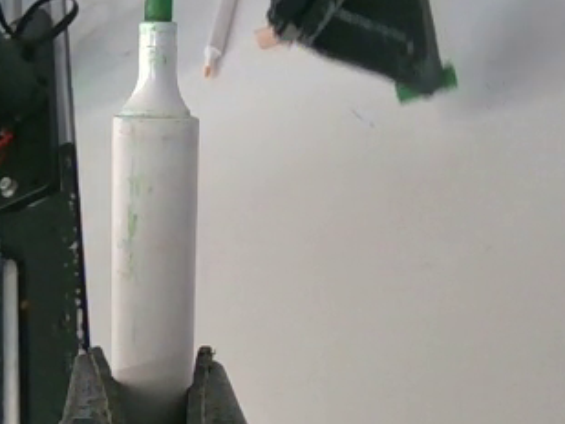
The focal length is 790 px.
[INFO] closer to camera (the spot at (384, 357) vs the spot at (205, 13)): the spot at (384, 357)
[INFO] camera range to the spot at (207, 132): 52.0 centimetres
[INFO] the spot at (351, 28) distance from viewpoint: 39.9 centimetres
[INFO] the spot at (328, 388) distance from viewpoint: 39.6 centimetres
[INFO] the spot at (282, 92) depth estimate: 51.5 centimetres
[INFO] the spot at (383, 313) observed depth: 40.8 centimetres
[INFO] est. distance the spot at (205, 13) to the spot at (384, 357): 30.5 centimetres
